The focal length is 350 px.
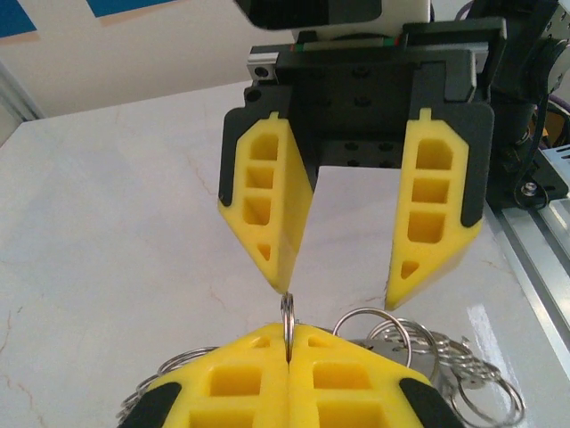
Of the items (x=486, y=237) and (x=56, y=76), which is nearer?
(x=486, y=237)

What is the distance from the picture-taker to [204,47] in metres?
0.625

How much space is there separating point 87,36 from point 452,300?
0.700 meters

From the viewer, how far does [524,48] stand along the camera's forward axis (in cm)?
28.2

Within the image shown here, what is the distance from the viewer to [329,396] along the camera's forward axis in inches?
2.37

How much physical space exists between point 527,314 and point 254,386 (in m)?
0.281

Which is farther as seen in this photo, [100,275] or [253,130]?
[100,275]

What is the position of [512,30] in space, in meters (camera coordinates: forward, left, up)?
(0.285, -0.187, 0.150)

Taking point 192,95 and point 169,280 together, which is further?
point 192,95

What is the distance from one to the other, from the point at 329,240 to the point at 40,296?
1.020 feet

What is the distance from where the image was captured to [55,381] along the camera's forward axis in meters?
0.302

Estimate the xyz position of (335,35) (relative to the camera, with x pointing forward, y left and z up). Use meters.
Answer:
(0.140, -0.020, 0.072)

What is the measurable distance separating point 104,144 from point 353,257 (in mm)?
441

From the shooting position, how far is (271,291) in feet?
1.065

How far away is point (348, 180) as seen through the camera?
401 millimetres

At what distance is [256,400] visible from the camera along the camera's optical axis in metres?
0.060

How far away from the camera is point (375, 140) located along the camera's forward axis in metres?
0.159

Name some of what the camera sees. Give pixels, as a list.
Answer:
- small split ring (288,323)
